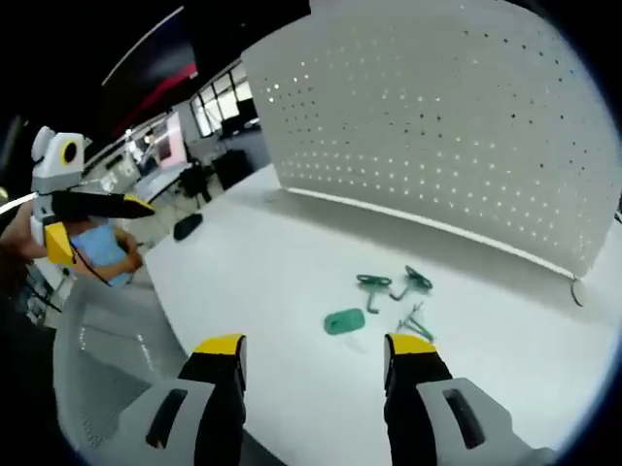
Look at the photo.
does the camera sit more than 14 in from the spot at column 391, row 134 no
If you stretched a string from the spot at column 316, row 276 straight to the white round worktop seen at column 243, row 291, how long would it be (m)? That's roughly 0.110 m.
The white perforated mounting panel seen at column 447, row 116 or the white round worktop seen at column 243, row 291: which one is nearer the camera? The white perforated mounting panel is in front.
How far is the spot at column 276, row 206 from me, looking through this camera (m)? Roughly 0.456 m from the viewpoint.
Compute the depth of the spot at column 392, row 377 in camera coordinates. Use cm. Depth: 6.8 cm.
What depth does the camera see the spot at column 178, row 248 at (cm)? It's 42.2 cm away.
